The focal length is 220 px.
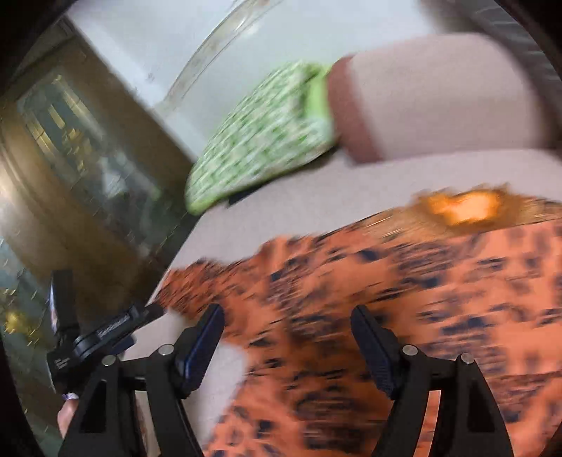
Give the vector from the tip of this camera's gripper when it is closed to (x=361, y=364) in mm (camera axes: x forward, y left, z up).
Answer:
(25, -64, -64)

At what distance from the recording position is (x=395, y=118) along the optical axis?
319mm

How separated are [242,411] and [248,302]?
0.14 m

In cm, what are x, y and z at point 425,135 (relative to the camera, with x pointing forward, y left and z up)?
(30.5, -26.7, 20.5)

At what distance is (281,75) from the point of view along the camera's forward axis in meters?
0.45

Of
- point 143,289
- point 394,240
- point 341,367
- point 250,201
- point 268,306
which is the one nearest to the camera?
point 341,367

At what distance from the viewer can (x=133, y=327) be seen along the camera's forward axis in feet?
0.49

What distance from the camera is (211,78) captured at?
0.67 m

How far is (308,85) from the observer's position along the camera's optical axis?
17.43 inches

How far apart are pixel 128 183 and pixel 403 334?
1.09 metres

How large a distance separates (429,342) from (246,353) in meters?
0.21

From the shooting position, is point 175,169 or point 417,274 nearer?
point 417,274

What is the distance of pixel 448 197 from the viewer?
0.20 m

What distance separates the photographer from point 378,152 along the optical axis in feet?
1.25

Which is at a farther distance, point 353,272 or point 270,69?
point 270,69

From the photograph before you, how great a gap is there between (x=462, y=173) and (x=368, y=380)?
318 millimetres

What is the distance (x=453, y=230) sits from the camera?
17.9 centimetres

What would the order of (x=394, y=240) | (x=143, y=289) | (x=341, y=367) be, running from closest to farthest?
(x=341, y=367)
(x=394, y=240)
(x=143, y=289)

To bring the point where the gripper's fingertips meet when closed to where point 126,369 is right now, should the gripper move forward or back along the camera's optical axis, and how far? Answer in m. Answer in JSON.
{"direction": "back", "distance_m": 0.072}

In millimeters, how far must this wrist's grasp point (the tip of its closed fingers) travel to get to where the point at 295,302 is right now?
116

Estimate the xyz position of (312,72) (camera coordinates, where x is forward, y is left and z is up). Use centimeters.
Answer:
(47.8, -8.0, 50.1)

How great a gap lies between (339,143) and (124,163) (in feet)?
3.06

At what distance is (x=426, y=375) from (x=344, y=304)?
0.508 feet

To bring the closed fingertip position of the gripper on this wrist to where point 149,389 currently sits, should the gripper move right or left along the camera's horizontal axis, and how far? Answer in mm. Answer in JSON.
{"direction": "left", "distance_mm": 45}

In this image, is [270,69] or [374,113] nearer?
[374,113]

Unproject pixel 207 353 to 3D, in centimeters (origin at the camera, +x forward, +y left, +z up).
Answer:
(8.4, 3.4, -4.9)

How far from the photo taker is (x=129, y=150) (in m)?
0.76
